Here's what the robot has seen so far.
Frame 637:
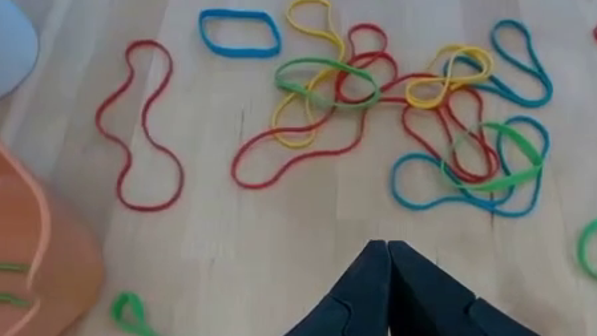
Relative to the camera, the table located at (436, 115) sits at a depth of 29.1 centimetres.
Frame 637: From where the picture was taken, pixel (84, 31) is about 35.4 centimetres away.
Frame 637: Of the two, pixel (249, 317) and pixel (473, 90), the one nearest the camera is pixel (249, 317).
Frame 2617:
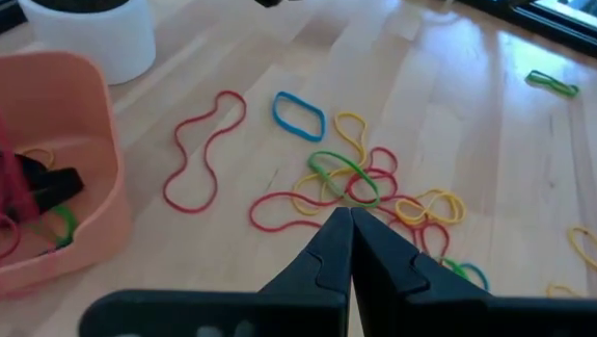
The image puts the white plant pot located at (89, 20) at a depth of 27.7 centimetres.
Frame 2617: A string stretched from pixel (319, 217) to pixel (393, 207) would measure 7.2 centimetres.
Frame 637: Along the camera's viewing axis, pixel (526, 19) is 32.7 centimetres out.
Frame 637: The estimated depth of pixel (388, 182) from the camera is 27.2 centimetres.
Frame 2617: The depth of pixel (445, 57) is 47.2 centimetres.
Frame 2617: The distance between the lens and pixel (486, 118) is 41.0 centimetres.
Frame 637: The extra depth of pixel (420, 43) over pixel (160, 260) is 6.2 centimetres.
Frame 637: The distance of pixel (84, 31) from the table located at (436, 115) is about 27.9 centimetres.
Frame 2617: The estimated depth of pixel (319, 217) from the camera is 29.1 centimetres.
